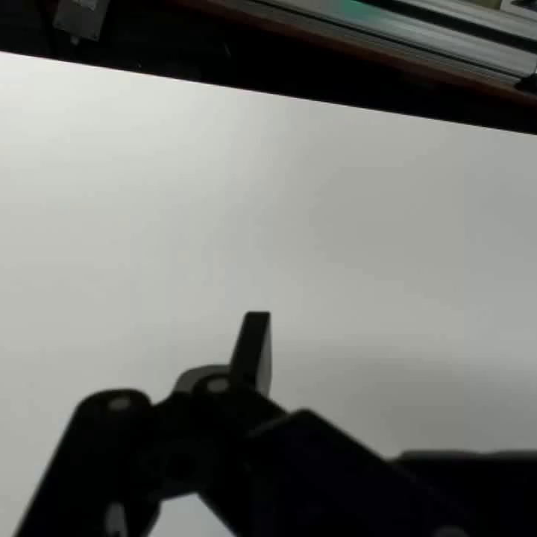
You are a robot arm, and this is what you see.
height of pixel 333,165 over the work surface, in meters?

about 0.000 meters

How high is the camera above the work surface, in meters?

about 0.459 meters

